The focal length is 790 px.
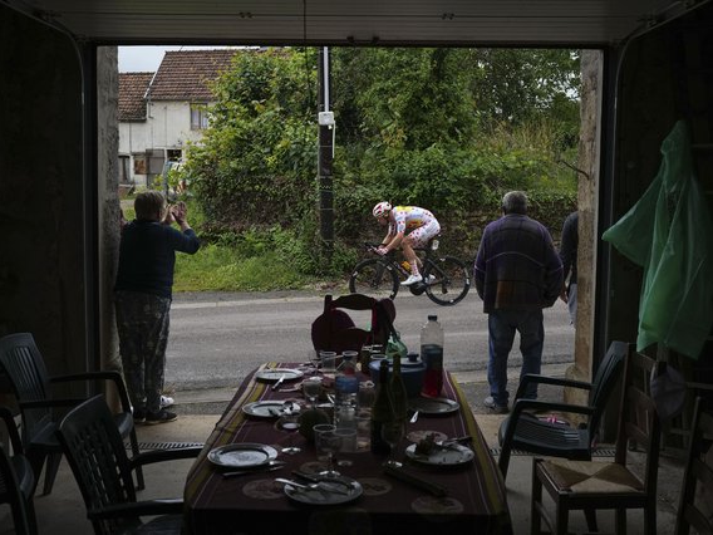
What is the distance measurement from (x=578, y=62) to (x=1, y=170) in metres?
14.7

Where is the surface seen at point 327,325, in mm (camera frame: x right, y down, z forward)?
(-149, 294, 4000)

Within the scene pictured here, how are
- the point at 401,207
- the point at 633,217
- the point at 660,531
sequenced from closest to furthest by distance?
the point at 660,531 < the point at 633,217 < the point at 401,207

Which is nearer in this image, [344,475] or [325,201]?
[344,475]

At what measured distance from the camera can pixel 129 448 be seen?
4.81 metres

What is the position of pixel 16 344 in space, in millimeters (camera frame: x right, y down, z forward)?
(-1638, 373, 3831)

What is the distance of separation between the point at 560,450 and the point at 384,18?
249 cm

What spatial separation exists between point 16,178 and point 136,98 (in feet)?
62.2

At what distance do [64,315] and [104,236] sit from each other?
1.92ft

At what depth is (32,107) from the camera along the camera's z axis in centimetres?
492

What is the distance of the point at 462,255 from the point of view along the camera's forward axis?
1317 centimetres

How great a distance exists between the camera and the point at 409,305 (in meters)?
10.8

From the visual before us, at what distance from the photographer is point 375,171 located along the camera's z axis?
13750mm

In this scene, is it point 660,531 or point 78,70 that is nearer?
point 660,531

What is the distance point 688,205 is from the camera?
4.43 meters

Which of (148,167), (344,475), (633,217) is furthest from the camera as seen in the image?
(148,167)

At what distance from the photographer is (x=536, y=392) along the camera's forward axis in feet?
19.4

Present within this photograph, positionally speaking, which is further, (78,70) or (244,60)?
(244,60)

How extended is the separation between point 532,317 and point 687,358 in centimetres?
112

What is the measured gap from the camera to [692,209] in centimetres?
441

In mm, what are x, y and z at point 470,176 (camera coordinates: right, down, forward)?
(1931, -1547, 13502)

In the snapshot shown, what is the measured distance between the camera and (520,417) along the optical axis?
397 cm

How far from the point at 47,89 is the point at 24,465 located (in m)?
2.59
